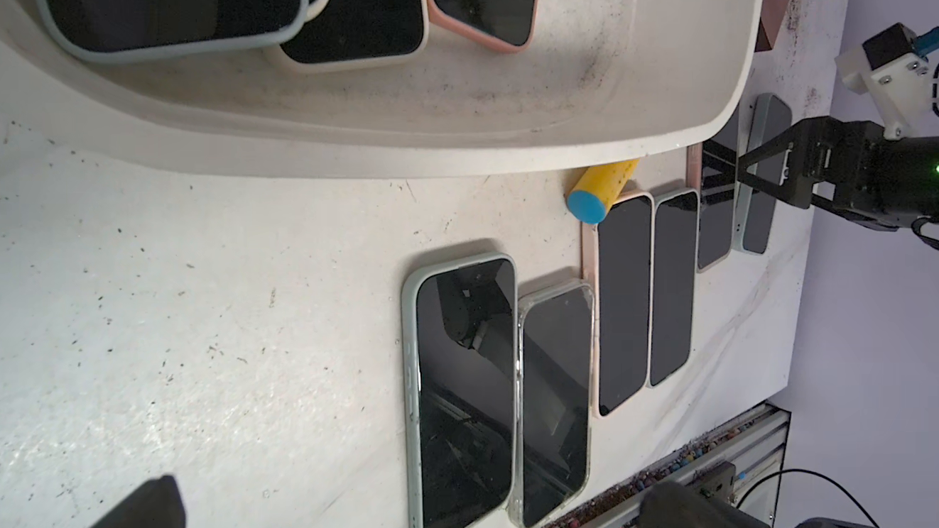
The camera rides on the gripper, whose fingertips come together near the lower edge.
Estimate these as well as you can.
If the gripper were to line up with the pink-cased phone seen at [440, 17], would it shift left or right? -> Right.
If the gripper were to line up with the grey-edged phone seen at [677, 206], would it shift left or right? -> Right.
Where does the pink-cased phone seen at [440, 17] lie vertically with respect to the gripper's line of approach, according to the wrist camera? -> 0.073m up.
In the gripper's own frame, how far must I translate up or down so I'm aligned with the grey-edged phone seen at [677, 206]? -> 0.066m down.
